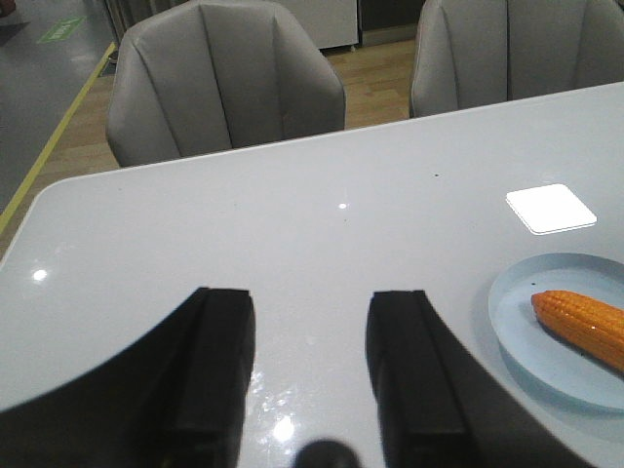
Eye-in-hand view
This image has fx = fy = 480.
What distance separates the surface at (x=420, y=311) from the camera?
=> Maybe 10.5 cm.
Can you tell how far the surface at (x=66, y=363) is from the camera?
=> Depth: 51.1 cm.
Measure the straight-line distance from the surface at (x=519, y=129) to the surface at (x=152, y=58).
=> My estimate is 71.6 cm.
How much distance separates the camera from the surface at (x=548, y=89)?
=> The surface at (x=548, y=89) sits about 101.2 cm away.
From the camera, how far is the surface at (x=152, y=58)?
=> The depth is 98.5 cm.
